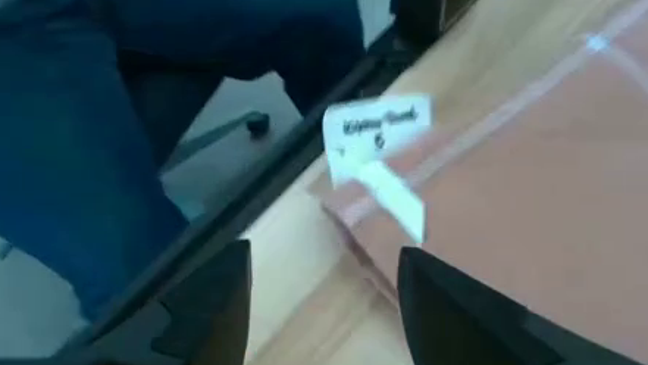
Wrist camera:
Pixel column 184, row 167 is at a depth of 110.0 centimetres.
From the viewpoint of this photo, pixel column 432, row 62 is 24.3 centimetres away.
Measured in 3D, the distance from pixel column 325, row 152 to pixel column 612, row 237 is 11.7 centimetres.
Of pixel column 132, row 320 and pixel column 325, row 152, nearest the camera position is pixel column 132, row 320.
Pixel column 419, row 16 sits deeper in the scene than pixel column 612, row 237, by 4.5 centimetres.
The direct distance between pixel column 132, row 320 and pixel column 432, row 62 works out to 21.0 centimetres.
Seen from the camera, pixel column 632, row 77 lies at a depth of 23.2 centimetres.
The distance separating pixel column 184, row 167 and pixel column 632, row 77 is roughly 98.8 centimetres.
